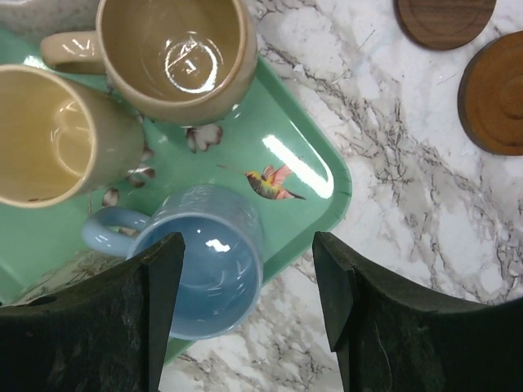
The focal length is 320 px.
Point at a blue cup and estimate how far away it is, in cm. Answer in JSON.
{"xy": [227, 296], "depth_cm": 26.2}
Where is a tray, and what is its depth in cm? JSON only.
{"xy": [267, 131], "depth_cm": 28.4}
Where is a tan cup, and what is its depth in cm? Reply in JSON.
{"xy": [178, 57], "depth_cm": 25.3}
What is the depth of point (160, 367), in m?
0.114
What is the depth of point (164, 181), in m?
0.284
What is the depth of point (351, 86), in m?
0.286
